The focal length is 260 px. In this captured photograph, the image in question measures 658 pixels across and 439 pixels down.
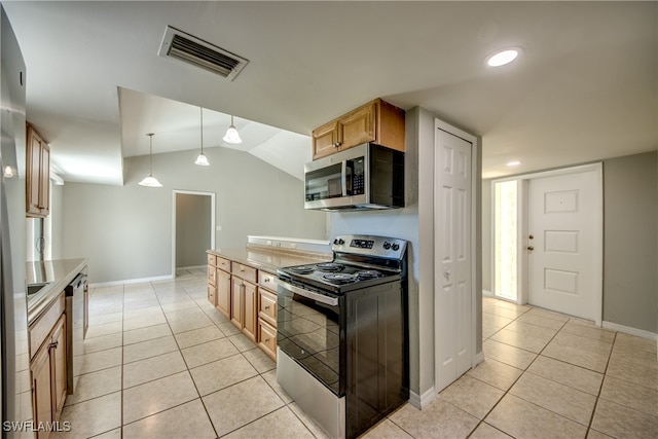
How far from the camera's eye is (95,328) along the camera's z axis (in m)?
3.12

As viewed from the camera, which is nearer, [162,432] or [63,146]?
[162,432]

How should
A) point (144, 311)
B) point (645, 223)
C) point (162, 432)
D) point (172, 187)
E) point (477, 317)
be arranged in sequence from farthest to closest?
point (172, 187) → point (144, 311) → point (645, 223) → point (477, 317) → point (162, 432)

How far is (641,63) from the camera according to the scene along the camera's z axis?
1.36 meters

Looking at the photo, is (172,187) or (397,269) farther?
(172,187)

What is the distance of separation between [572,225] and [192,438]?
4.81 metres

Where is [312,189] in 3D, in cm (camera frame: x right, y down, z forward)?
(-15, -26, 221)

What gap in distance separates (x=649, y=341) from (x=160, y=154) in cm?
815

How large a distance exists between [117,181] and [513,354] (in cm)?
658

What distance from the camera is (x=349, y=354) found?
58.7 inches

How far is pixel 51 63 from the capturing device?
1356 millimetres

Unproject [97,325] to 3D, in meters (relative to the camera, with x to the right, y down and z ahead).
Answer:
(-2.88, 1.32, 3.21)

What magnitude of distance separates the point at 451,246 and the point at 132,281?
6115 millimetres

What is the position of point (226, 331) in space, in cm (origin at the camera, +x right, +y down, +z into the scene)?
(-120, 132, 303)

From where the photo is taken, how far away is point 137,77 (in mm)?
1502

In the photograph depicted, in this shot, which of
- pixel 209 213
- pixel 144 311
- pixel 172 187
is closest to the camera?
pixel 144 311

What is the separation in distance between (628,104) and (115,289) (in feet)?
23.6

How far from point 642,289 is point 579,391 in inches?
77.1

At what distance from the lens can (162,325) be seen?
3227 millimetres

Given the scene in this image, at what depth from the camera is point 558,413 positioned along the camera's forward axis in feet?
5.79

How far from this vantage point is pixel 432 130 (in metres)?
1.94

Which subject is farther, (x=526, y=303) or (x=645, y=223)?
(x=526, y=303)

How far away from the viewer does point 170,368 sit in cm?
229
